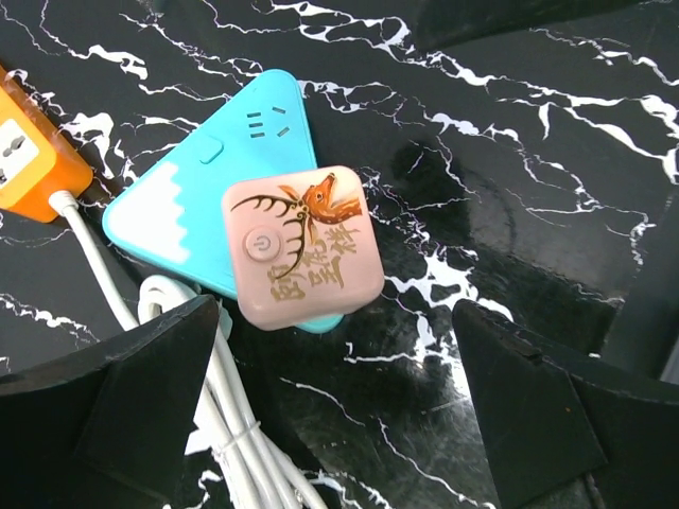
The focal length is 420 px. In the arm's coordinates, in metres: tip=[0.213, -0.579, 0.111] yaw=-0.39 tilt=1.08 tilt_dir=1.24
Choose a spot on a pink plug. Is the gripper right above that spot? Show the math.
Pink plug: at (302, 247)
Going straight down, the gripper lands at: (337, 313)
Gap right in the picture ≈ -0.013 m
Gap up in the picture ≈ 0.025 m
Picture right, in the arm's axes = (cos(yaw), sin(yaw)) = (cos(-0.39), sin(-0.39)) = (0.925, -0.380)
Picture up, in the arm's axes = (-sin(yaw), cos(yaw)) = (0.380, 0.925)
Move = gap right · picture right + gap up · picture up = -0.013 · (0.925, -0.380) + 0.025 · (0.380, 0.925) = (-0.003, 0.028) m
Target = tip + move = (0.213, -0.579) + (-0.003, 0.028) = (0.210, -0.551) m
Length of the move = √((-0.003)² + 0.028²) = 0.028 m
Lined up (within 0.02 m)? 0.028 ≥ 0.02, so no
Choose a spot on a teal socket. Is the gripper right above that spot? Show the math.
Teal socket: at (186, 192)
Going straight down, the gripper lands at: (337, 313)
Gap right in the picture ≈ -0.086 m
Gap up in the picture ≈ 0.066 m
Picture right, in the arm's axes = (cos(yaw), sin(yaw)) = (cos(-0.39), sin(-0.39)) = (0.925, -0.380)
Picture up, in the arm's axes = (-sin(yaw), cos(yaw)) = (0.380, 0.925)
Move = gap right · picture right + gap up · picture up = -0.086 · (0.925, -0.380) + 0.066 · (0.380, 0.925) = (-0.054, 0.094) m
Target = tip + move = (0.213, -0.579) + (-0.054, 0.094) = (0.159, -0.485) m
Length of the move = √((-0.054)² + 0.094²) = 0.108 m
Lined up (within 0.02 m)? 0.108 ≥ 0.02, so no
